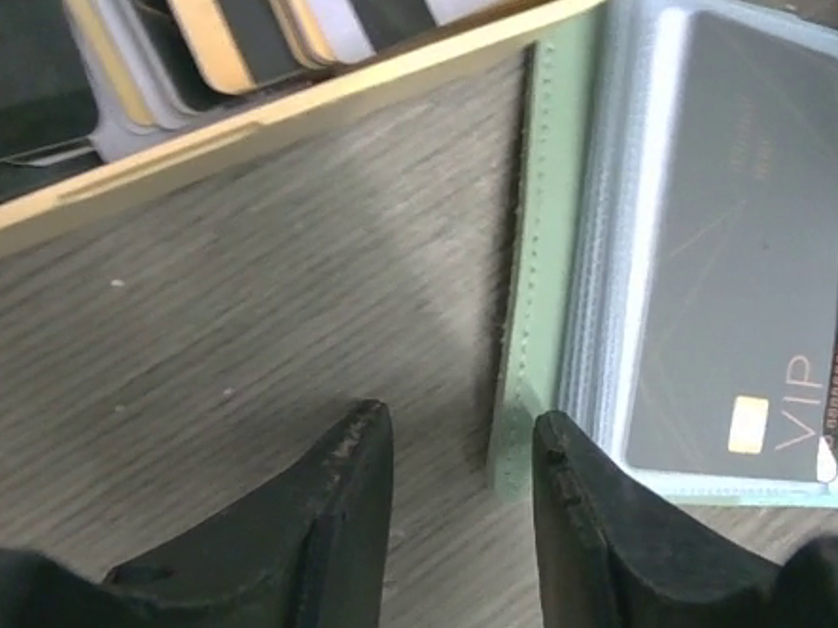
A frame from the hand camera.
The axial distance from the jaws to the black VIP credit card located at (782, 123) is 2 in.
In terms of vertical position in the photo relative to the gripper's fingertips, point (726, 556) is further down.
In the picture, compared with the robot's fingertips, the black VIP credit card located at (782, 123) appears higher.
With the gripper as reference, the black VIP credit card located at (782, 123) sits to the right.
